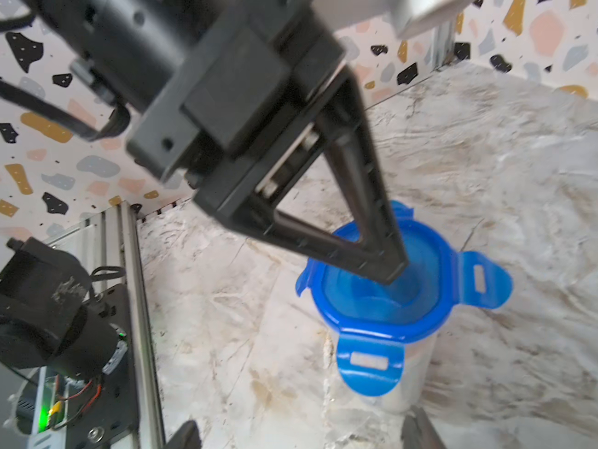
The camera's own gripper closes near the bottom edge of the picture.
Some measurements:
The camera's distance to the lid at pixel x=368, y=312 comes out to 16.9 centimeters.
To grasp the lid at pixel x=368, y=312, the jaws have to slide right.
